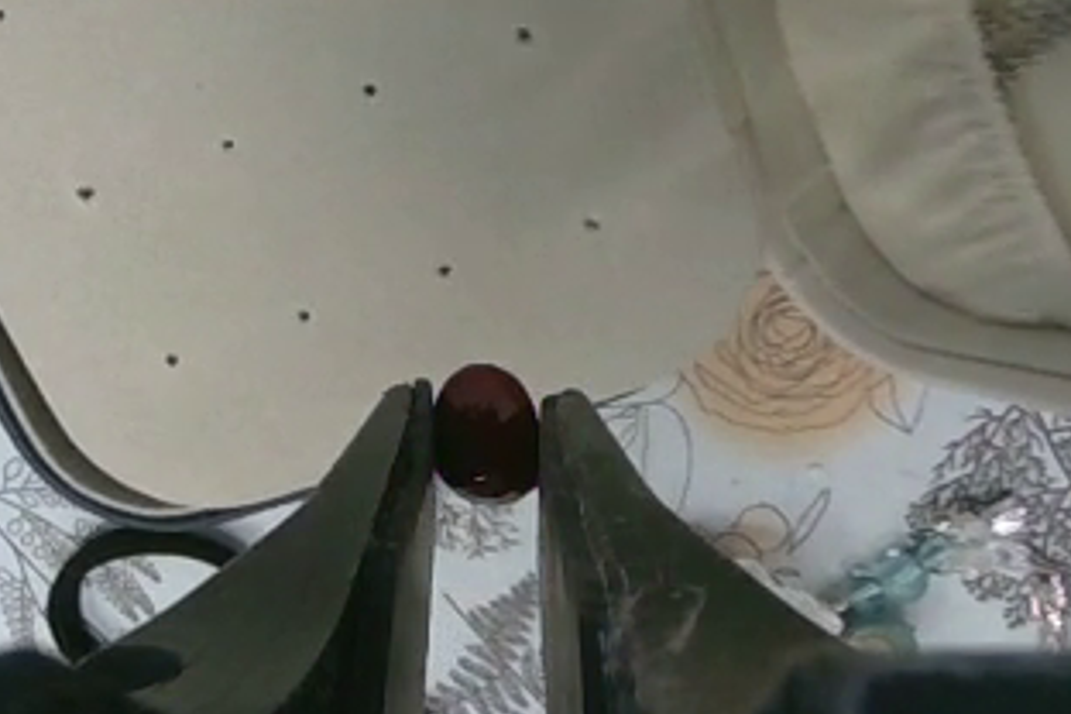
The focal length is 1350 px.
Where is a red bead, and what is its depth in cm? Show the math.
Position in the image: (485, 427)
Edges: (484, 365), (484, 499)
Size in pixels = 499 − 365 = 134 px
True size ≈ 1.4 cm
Distance = focal length × true size ÷ size in pixels = 1350 × 1.4 ÷ 134 = 14.1 cm
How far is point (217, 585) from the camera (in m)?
0.09
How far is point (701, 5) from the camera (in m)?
0.16
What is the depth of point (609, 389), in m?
0.18
